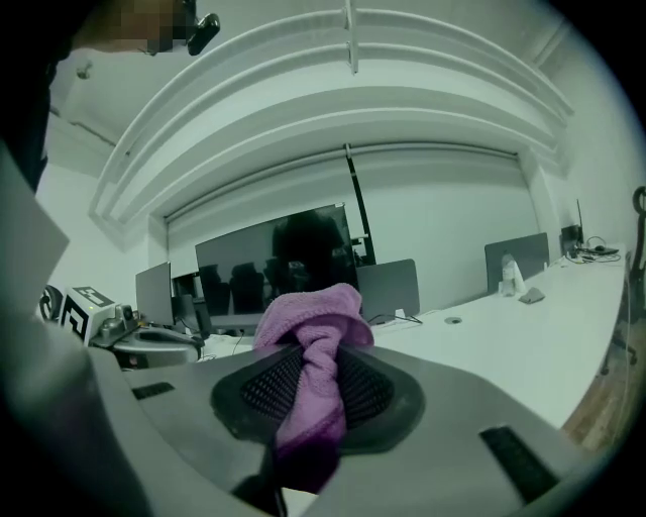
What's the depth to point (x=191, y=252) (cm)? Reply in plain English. Judging by eye, point (x=191, y=252) is 101.2cm from the camera.
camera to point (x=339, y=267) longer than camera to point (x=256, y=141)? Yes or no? No
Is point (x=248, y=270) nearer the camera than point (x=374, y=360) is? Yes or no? No
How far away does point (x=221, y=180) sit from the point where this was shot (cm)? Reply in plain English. Measured from the camera, point (x=221, y=180) is 88.3cm away.
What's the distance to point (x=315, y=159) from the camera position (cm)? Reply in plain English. In camera coordinates, point (x=315, y=159) has a depth of 86.6cm.
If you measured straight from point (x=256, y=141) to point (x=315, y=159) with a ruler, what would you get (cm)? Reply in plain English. A string stretched from point (x=256, y=141) to point (x=315, y=159) would measure 37.5cm.
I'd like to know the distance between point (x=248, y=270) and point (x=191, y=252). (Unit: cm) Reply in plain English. Going straight from point (x=248, y=270) to point (x=191, y=252) covers 97.1cm.
